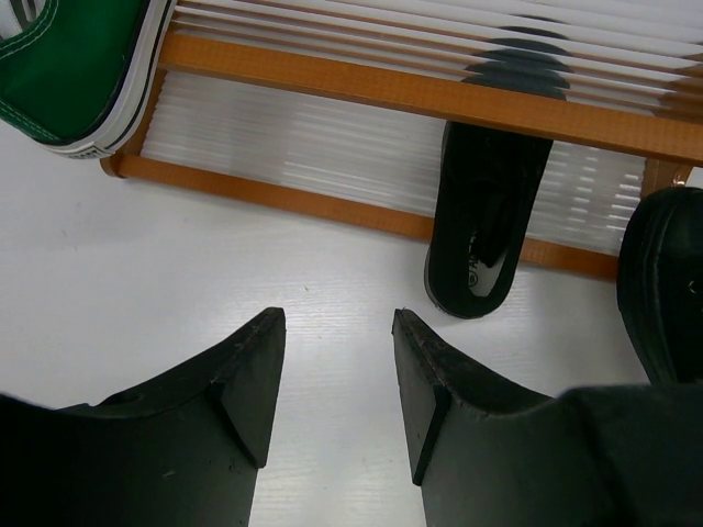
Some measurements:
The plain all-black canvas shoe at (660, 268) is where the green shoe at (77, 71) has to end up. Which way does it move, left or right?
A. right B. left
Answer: A
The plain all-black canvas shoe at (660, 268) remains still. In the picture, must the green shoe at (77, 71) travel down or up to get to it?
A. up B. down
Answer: B
